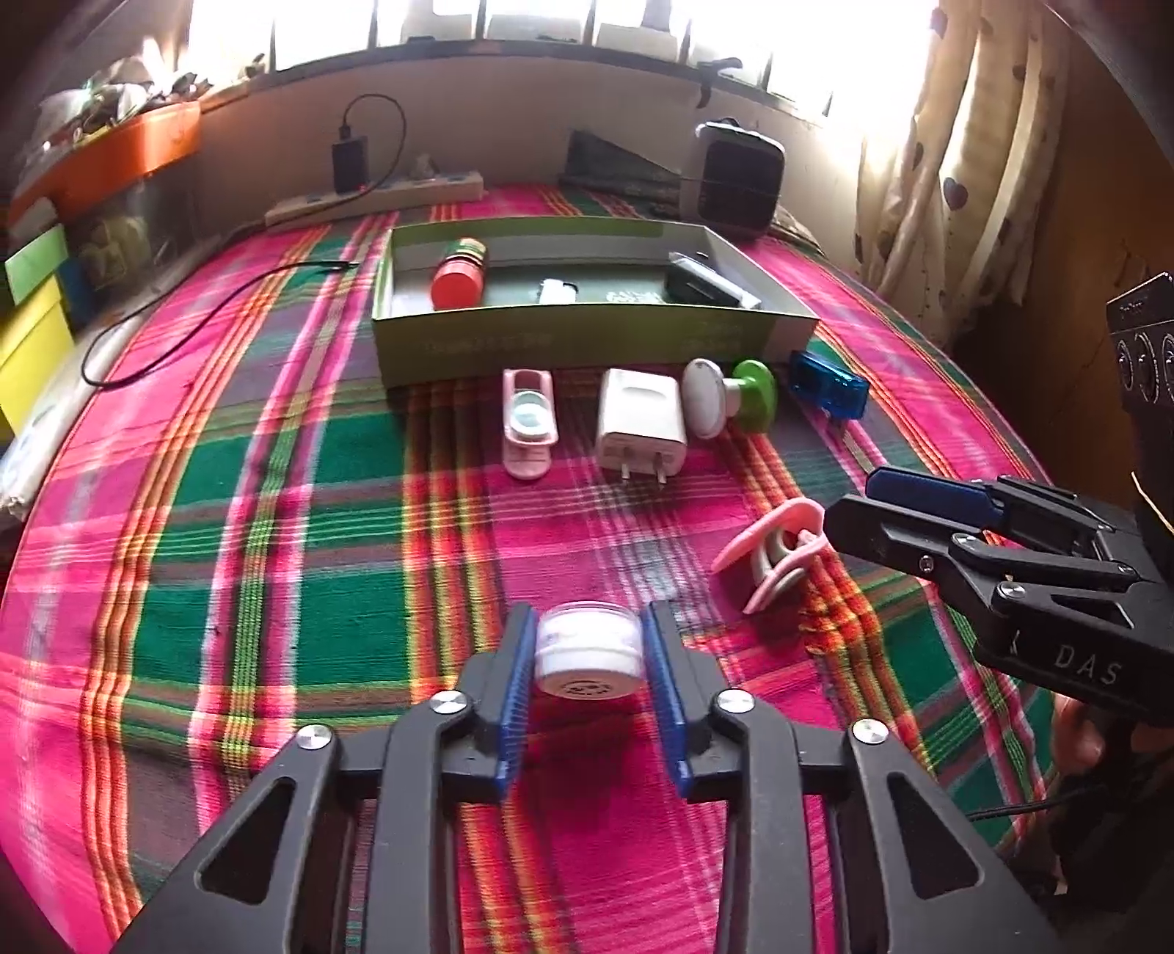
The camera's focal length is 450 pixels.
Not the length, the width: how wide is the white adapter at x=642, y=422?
about 3.2 centimetres

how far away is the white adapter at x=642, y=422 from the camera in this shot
about 16.3 centimetres

